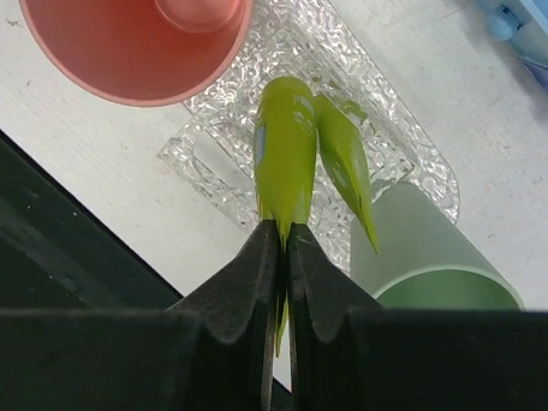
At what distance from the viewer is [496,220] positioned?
1.158 ft

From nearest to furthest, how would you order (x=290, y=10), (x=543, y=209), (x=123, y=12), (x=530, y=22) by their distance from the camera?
(x=530, y=22)
(x=123, y=12)
(x=290, y=10)
(x=543, y=209)

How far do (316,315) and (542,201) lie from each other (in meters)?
0.333

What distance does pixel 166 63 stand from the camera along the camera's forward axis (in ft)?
0.761

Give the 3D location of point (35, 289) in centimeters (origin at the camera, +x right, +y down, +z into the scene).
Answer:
(-19.5, 6.8, 39.8)

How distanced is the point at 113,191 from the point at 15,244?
3.79 inches

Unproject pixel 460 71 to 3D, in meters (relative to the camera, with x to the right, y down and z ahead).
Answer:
(0.124, -0.089, 0.304)

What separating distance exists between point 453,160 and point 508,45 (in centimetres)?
8.5

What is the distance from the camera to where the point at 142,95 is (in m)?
0.191

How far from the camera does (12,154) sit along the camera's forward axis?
34.6cm

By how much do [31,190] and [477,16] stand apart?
1.105ft

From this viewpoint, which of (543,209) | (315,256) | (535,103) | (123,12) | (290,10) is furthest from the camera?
(543,209)

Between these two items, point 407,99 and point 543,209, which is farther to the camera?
point 543,209

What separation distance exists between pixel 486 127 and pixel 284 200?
0.225 metres

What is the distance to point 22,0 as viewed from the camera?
0.172 m

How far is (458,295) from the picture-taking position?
0.286 metres

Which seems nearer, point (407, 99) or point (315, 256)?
point (315, 256)

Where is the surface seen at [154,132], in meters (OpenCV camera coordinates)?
(-0.084, -0.052, 0.334)

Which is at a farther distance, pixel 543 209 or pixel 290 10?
pixel 543 209

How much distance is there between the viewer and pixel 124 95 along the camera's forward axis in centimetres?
18.8

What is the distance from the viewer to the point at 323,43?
11.72 inches

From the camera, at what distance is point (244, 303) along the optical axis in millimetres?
82

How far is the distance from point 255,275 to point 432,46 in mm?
256
